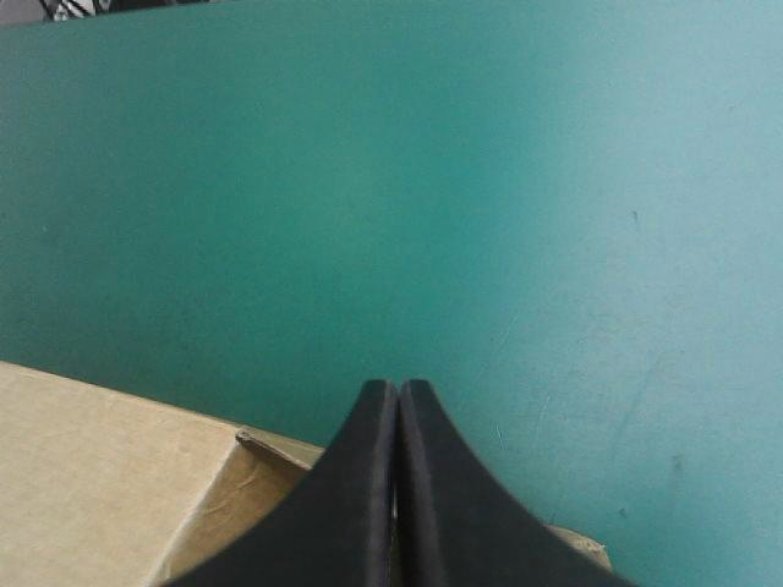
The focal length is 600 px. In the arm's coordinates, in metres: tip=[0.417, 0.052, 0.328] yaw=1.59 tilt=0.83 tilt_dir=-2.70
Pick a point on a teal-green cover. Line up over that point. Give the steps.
Teal-green cover: pixel (273, 204)
Going straight down, the gripper lands at: (573, 478)
Offset right in the image ≈ -0.221 m
Offset up in the image ≈ 0.211 m
Image right, in the arm's axes = (cos(yaw), sin(yaw)) = (cos(1.59), sin(1.59)) = (-0.019, 1.000)
Image up, in the arm's axes = (-sin(yaw), cos(yaw)) = (-1.000, -0.019)
Move = offset right × image right + offset up × image up = -0.221 × (-0.019, 1.000) + 0.211 × (-1.000, -0.019) = (-0.207, -0.225) m
Target = tip + move = (0.417, 0.052) + (-0.207, -0.225) = (0.210, -0.173) m
Distance to move = √((-0.207)² + (-0.225)²) = 0.306 m
Already lined up (within 0.02 m)? 0.306 ≥ 0.02, so no
